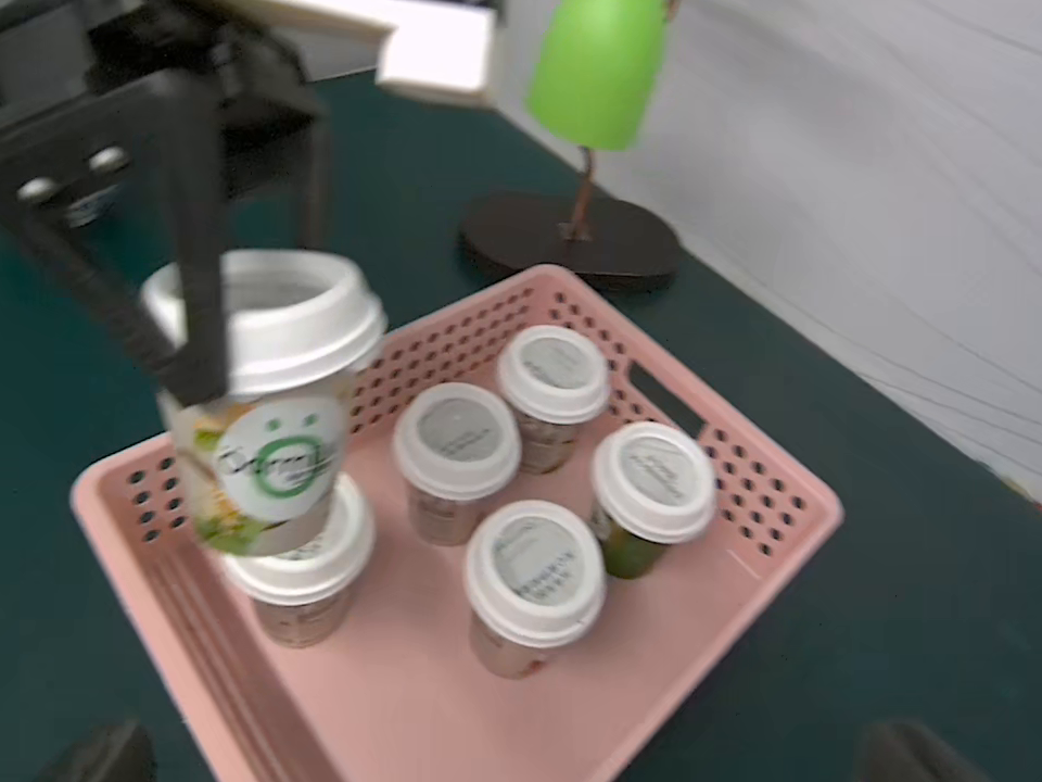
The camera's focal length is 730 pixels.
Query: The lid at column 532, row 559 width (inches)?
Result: Close to 2.8 in.
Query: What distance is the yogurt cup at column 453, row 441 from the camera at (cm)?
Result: 42.2 cm.
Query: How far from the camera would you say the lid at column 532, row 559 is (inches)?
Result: It's roughly 14.9 in from the lens.
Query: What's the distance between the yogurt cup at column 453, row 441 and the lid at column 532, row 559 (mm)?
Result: Roughly 80 mm.
